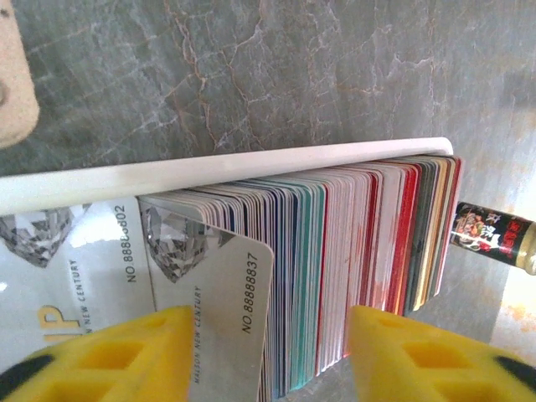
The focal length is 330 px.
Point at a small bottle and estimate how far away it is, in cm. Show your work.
Location: (494, 239)
Endpoints: (490, 257), (505, 213)
Apparent span = √((505 - 490)² + (257 - 213)²) = 46 px
True span ≈ 3.5 cm
Depth = focal length × true span / apparent span = 330 × 3.5 / 46 = 25.1 cm
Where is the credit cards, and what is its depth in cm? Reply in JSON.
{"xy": [352, 251], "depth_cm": 12.8}
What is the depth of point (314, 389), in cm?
24.0
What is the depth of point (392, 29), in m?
0.19
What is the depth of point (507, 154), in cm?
35.3
